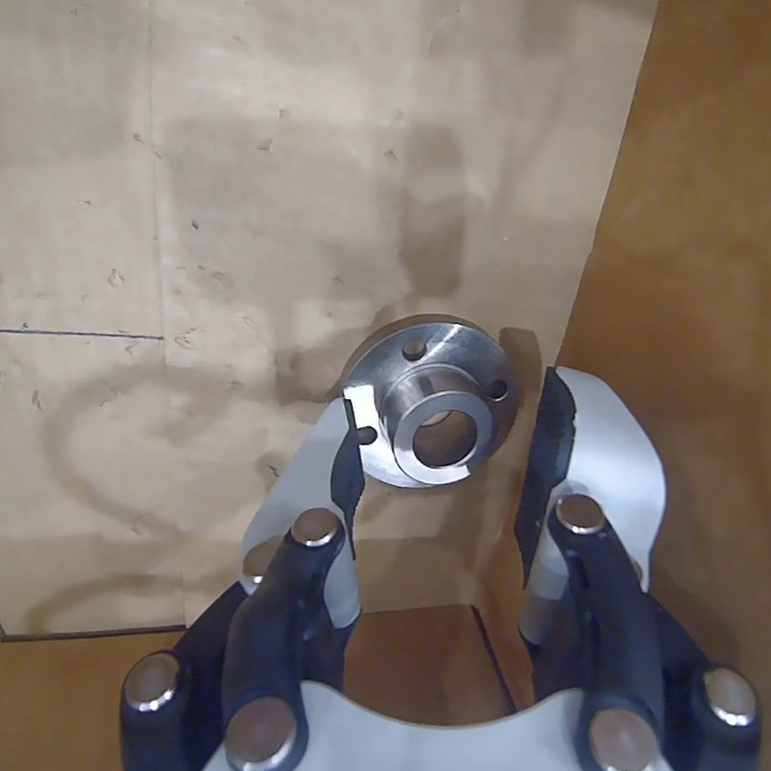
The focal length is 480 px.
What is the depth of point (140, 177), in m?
0.104
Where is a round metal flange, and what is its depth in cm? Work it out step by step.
Location: (433, 390)
Opposite edges: (410, 317), (456, 481)
Size in the image = √((456 - 410)² + (481 - 317)²) = 170 px
Actual size ≈ 5.0 cm
Depth = focal length × actual size / size in the image = 480 × 5.0 / 170 = 14.1 cm
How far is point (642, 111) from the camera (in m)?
0.122
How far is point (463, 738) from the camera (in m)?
0.058
